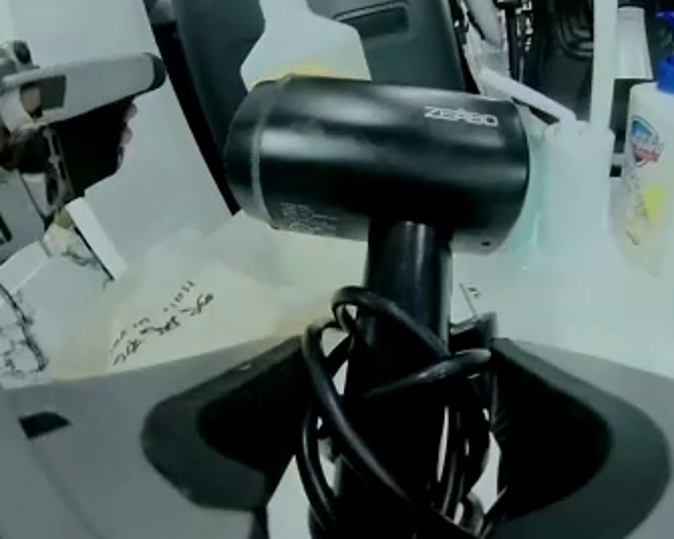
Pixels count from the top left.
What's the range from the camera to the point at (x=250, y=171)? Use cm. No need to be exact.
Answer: 11
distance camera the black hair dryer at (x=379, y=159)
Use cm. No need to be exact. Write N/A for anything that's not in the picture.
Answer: 10
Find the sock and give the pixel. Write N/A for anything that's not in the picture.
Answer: N/A
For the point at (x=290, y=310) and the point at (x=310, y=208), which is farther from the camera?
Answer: point at (x=290, y=310)
